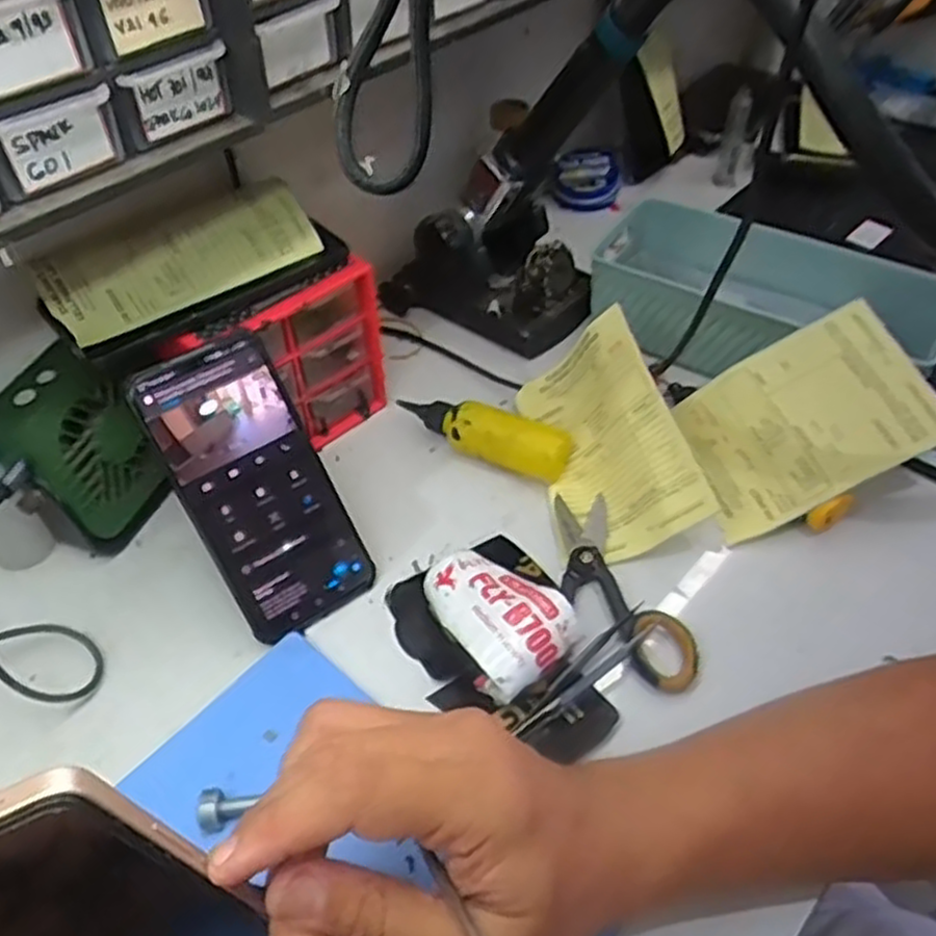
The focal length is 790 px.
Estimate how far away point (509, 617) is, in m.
0.412
